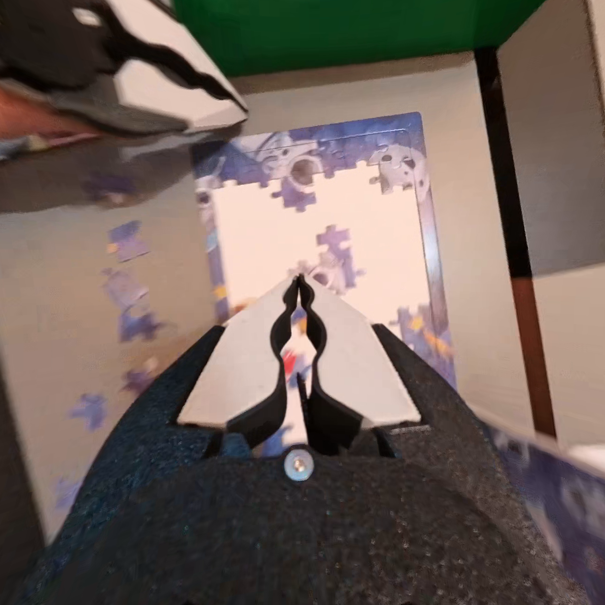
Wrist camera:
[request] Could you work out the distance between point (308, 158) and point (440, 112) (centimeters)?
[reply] The distance is about 13.3 cm.
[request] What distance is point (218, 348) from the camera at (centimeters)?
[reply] 8.5 cm, roughly.
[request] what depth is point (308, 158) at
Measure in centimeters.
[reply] 23.9 cm.
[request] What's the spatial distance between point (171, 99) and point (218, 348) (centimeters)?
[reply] They're about 17.3 cm apart.
